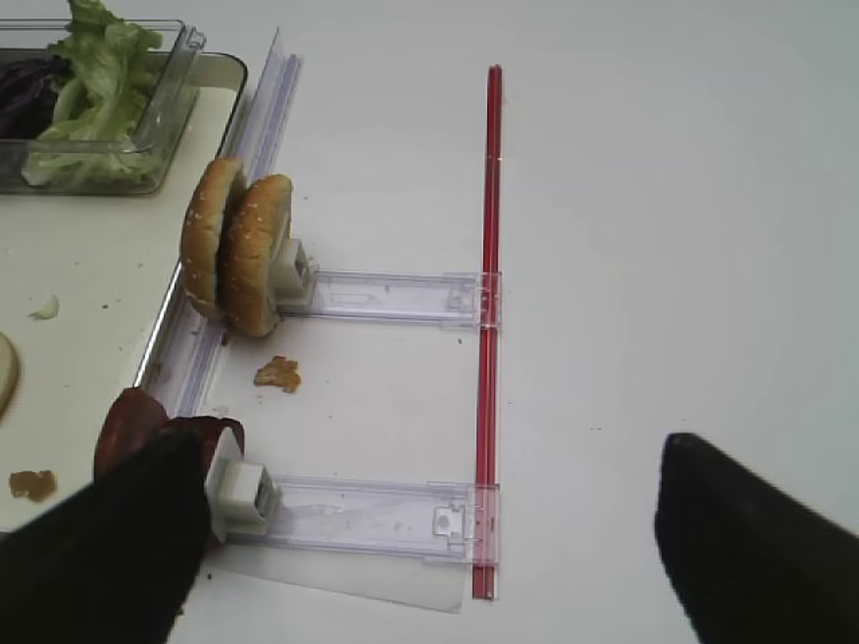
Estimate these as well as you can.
- How far away along the pointing direction is the lettuce seen at (102, 101) from the gripper fingertips (inches)? Round it.
- The lettuce seen at (102, 101): 15 inches.
- Relative to my gripper, is the crumb seen at (282, 372) on the left or the right?
- For the crumb seen at (282, 372), it's left.
- how far ahead along the gripper direction is the tray seen at (99, 254)
Report lengths in inches. Round it.
- Approx. 12 inches.
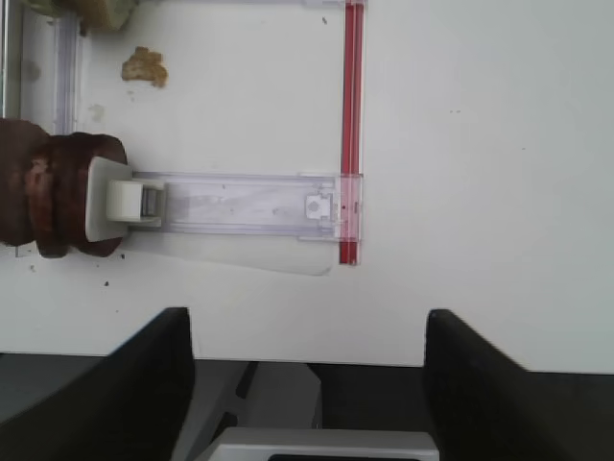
- How far away along the pointing direction is the crumb seen at (144, 66) from the gripper fingertips (inches)? Round it.
- The crumb seen at (144, 66): 7 inches.
- Relative to my gripper, is the crumb seen at (144, 66) on the left or the right?
- For the crumb seen at (144, 66), it's left.
